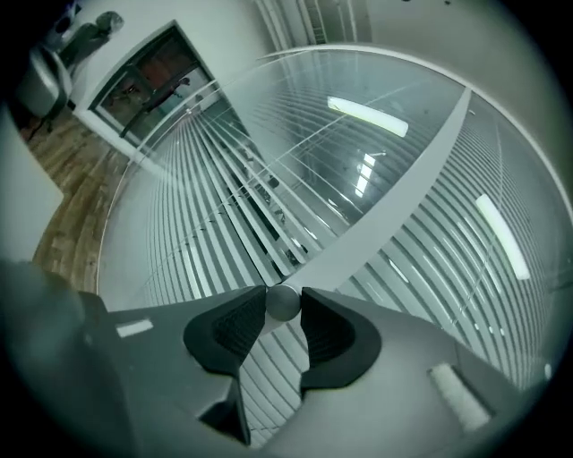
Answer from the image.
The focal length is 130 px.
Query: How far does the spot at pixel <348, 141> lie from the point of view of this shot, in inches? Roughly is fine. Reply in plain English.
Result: About 7 inches.
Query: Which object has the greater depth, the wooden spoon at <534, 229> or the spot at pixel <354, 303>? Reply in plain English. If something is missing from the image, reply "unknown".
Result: unknown
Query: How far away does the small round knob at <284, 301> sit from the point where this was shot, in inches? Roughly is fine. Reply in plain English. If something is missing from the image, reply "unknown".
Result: Its depth is about 4 inches.
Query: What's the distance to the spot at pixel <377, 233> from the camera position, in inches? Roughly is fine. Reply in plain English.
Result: Depth: 4 inches.
